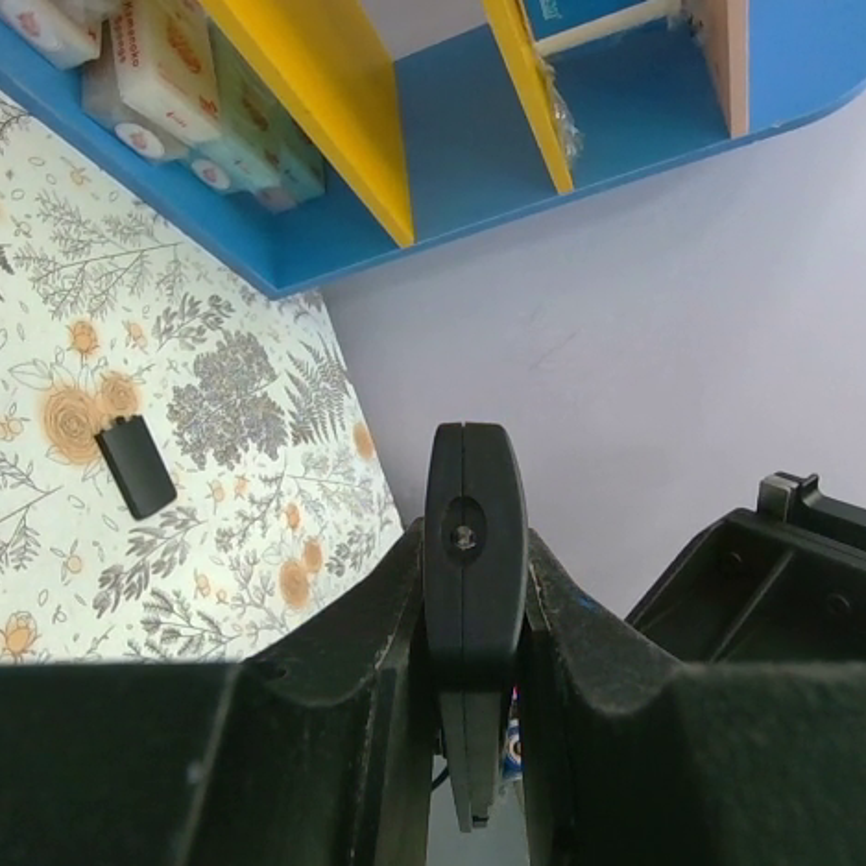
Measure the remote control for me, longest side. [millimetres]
~58 mm
